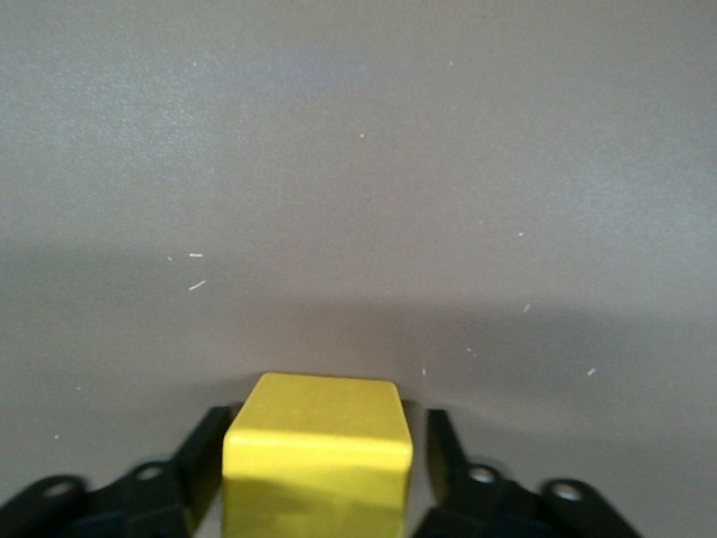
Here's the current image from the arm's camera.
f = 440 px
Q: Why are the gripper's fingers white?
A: They're actually black.
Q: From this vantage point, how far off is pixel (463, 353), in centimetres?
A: From the viewpoint of this photo, pixel (463, 353) is 15.5 cm away.
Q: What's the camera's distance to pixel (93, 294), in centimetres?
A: The z-distance from the camera to pixel (93, 294) is 15.0 cm.
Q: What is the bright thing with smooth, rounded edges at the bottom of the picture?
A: It's a plain yellow block.
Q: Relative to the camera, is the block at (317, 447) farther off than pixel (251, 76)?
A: nope
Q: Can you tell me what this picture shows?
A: A yellow block sits between the black fingers of a gripper, against a plain grey surface scattered with tiny pale specks.
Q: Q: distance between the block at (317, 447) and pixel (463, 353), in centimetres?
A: The direct distance between the block at (317, 447) and pixel (463, 353) works out to 6.7 cm.
